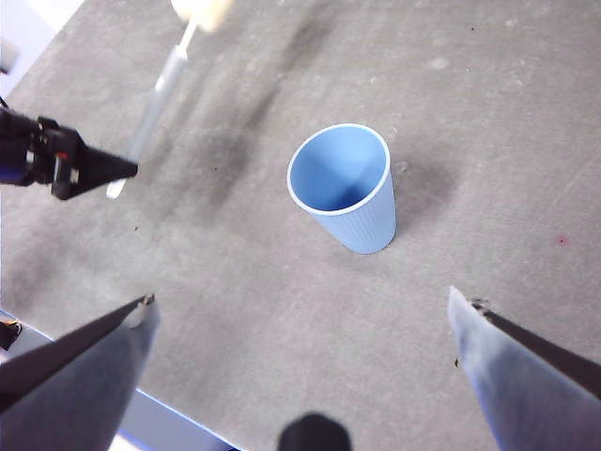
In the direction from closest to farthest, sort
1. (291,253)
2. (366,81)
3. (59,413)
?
(59,413) < (291,253) < (366,81)

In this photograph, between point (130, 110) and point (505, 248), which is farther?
point (130, 110)

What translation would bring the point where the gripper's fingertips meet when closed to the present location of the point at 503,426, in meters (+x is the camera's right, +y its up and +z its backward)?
(0.047, -0.023, 0.031)

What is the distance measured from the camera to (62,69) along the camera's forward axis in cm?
76.8

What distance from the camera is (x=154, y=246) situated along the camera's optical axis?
496 mm

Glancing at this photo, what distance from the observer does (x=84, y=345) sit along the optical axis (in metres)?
0.09

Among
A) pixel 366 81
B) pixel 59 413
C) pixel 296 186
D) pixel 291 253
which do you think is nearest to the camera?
pixel 59 413

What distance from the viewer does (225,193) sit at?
498mm

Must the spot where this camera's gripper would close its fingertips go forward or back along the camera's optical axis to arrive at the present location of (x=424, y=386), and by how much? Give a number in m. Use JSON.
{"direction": "forward", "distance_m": 0.199}

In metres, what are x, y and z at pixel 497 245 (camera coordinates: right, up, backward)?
(0.162, -0.018, -0.364)

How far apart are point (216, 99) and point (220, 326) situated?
32.0 centimetres

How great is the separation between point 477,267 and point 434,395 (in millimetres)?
111

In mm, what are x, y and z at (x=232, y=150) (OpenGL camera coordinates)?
(-94, 91, -526)

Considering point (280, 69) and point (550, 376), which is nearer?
point (550, 376)

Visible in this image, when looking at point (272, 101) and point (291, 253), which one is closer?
point (291, 253)

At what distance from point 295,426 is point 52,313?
0.49 m

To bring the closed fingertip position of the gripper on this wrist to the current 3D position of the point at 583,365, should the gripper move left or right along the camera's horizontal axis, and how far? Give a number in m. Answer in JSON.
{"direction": "right", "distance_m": 0.059}

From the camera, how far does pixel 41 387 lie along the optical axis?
0.254ft

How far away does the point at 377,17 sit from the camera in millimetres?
549

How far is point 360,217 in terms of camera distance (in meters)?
0.32

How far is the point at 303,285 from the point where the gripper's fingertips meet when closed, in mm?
278

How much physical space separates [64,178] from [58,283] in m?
0.21

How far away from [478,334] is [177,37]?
0.71 m

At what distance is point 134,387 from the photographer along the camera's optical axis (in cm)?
11.2

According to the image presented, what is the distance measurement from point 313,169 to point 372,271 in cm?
11.0

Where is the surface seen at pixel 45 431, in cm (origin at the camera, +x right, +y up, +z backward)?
(-4.9, -3.8, -7.8)

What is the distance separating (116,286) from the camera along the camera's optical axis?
1.597 ft
